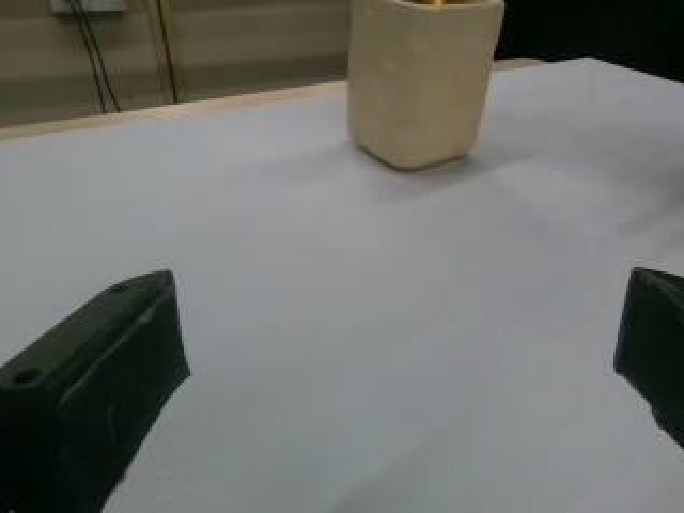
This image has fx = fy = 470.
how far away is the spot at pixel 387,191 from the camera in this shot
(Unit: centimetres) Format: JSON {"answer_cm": 31.3}
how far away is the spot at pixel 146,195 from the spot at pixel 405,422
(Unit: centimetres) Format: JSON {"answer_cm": 21.7}
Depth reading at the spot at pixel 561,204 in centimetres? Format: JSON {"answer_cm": 30.8}
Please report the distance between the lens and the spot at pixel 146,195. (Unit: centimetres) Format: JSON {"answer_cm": 29.6}
